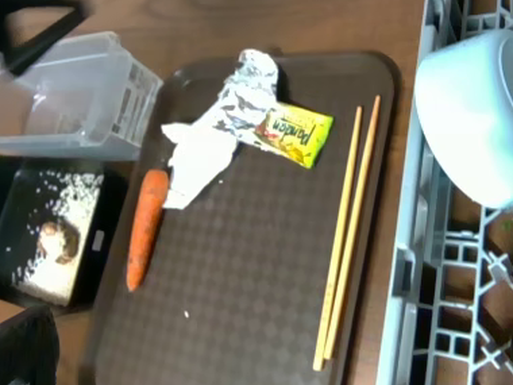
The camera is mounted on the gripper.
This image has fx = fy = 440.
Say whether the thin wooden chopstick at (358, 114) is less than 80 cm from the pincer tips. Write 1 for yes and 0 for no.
1

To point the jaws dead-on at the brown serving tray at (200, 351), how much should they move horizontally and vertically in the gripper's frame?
left 8.9 cm, down 25.8 cm

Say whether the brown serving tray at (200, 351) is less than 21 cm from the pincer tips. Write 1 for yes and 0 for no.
0

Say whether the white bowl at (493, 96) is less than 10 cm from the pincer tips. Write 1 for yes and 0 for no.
0

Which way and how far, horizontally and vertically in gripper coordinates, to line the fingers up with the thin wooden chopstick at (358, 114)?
right 6.3 cm, down 4.6 cm

